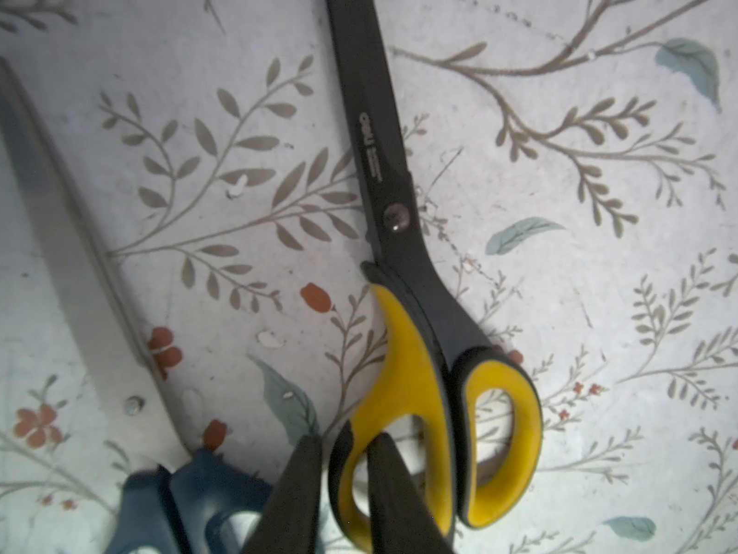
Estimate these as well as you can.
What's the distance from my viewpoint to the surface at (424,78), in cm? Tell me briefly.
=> Approximately 7.6 cm.
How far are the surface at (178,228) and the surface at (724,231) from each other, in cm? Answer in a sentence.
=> That's roughly 15.6 cm.
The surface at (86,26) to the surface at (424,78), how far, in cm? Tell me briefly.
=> Roughly 7.5 cm in a straight line.
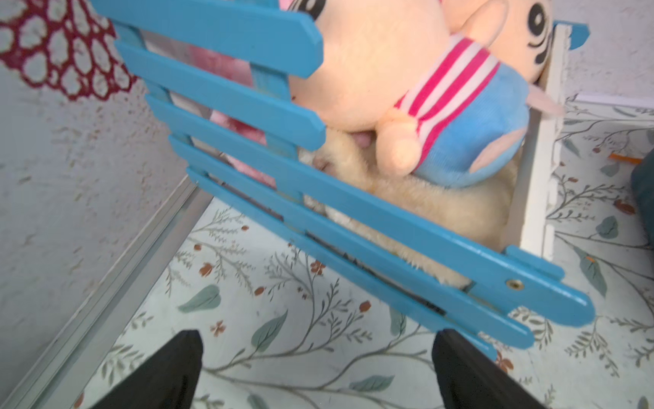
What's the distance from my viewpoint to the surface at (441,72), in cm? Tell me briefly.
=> Approximately 14.6 cm.
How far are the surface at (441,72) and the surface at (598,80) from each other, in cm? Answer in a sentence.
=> That's roughly 39.3 cm.
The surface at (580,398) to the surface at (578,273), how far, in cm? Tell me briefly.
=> Roughly 8.3 cm in a straight line.
